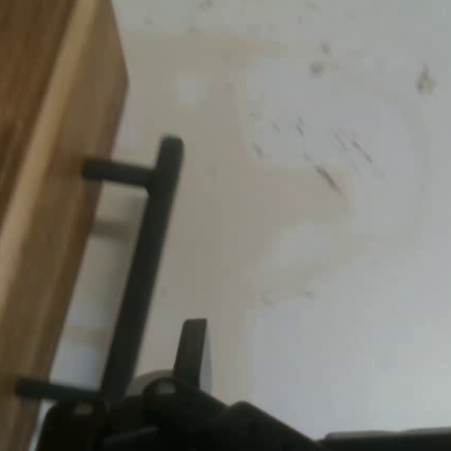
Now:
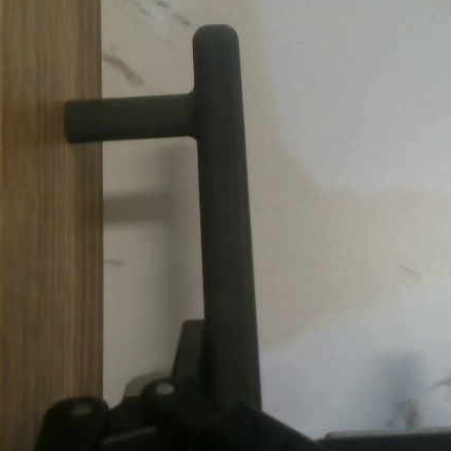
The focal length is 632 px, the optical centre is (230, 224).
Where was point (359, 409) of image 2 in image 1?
[448, 417]
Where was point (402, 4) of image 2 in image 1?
out of view
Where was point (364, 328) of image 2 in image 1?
out of view
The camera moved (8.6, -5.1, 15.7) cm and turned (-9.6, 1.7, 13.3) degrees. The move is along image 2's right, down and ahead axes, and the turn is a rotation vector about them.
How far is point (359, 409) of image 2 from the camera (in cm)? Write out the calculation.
Same point in image 1: (448, 417)
Lens distortion: small
With the camera's turn undone = (448, 417) rotated by (9.6, -1.7, -13.3) degrees = (446, 255)
Disparity in y = 255 - 409 = -154 px
Pixels from centre = 255 - 224 = 31 px
Depth = (focal length × move down - pixels from centre × move ahead) / disparity = (632 × (-5.1) - 31 × 15.7) / (-154) = (-3223.2 - 486.7) / (-154) = -3709.9 / (-154) = 24.1 cm
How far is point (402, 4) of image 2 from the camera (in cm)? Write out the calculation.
Same point in image 1: out of view, so can't triangulate
Depth ≈ 28.1 cm
